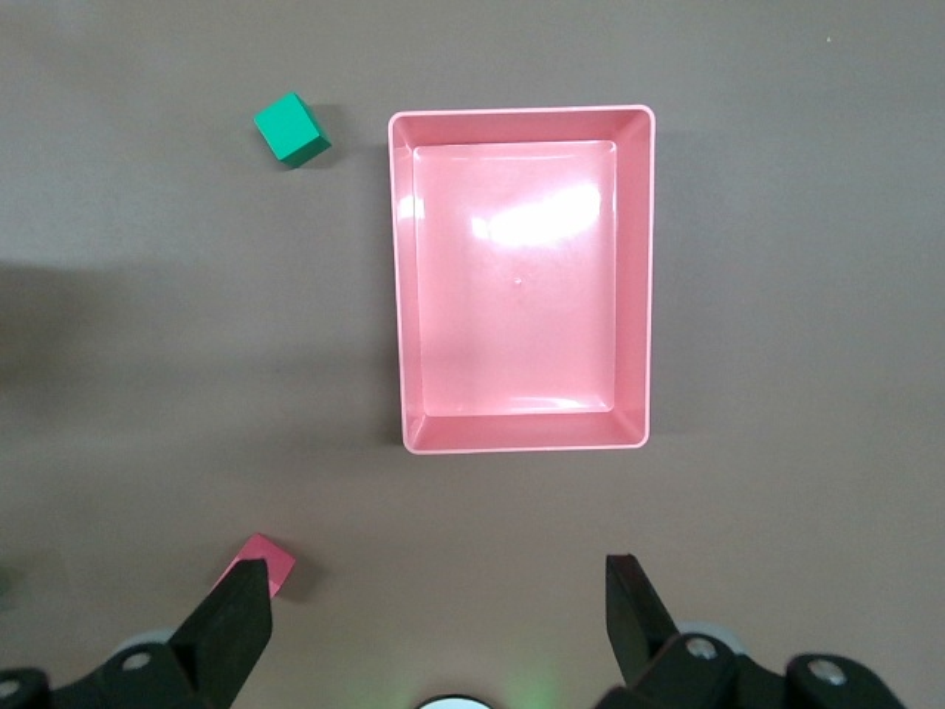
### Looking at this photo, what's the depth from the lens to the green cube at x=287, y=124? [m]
approximately 0.559 m

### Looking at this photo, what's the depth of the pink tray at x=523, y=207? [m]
approximately 0.617 m

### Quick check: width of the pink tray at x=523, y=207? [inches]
approximately 9.8 in

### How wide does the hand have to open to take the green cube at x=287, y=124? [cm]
approximately 5.3 cm

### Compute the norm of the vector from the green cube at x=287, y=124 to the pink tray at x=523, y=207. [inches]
approximately 10.0 in

